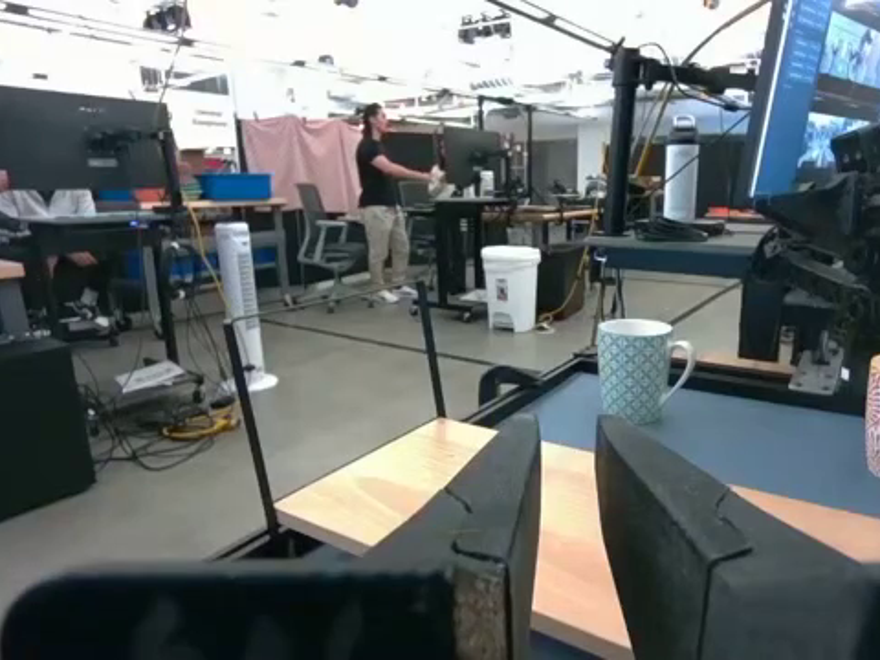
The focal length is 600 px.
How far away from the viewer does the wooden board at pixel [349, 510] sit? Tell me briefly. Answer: It's about 16.6 inches away.
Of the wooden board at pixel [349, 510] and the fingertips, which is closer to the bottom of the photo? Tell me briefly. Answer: The wooden board at pixel [349, 510] is nearer the bottom of the photo than the fingertips.
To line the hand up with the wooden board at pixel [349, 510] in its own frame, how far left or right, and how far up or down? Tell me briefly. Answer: Move 5.1 inches to the left and 8.1 inches down.
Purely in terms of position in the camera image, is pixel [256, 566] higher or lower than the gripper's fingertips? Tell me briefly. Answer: Pixel [256, 566] is lower in the camera image.
